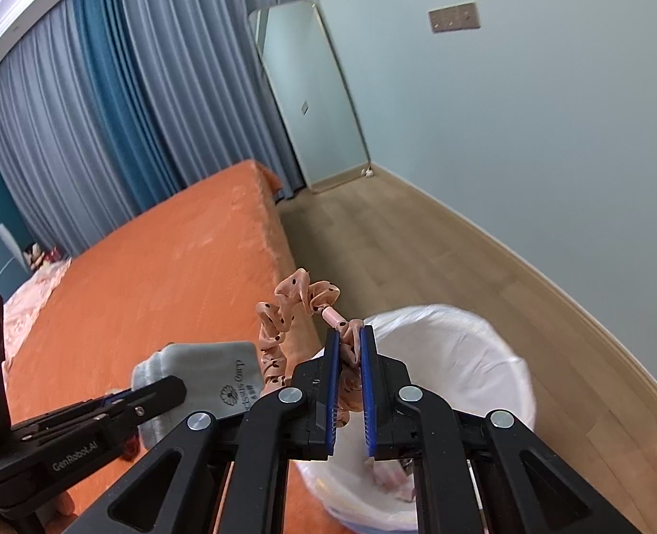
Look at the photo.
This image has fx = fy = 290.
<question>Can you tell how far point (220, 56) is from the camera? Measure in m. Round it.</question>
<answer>Looks like 1.48m.</answer>
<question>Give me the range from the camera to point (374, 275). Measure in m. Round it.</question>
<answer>Approximately 1.23m.</answer>
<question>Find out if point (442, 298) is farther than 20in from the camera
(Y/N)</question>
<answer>Y</answer>
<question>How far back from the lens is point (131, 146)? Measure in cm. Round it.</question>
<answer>Somewhere near 158cm.</answer>
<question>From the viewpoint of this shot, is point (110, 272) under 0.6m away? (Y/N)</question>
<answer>N</answer>
